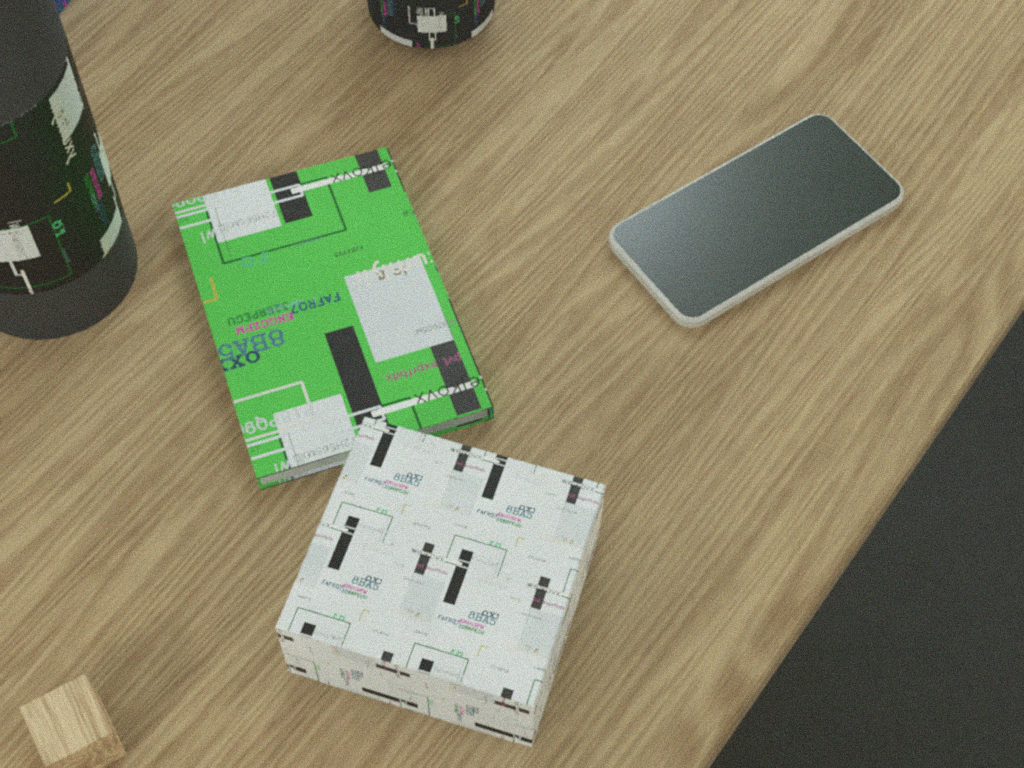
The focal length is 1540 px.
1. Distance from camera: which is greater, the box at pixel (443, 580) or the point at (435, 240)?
The point at (435, 240).
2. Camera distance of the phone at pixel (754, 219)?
805 millimetres.
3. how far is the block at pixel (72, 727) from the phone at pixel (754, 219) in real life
420 millimetres.
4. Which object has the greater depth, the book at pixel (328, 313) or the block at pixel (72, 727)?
The book.
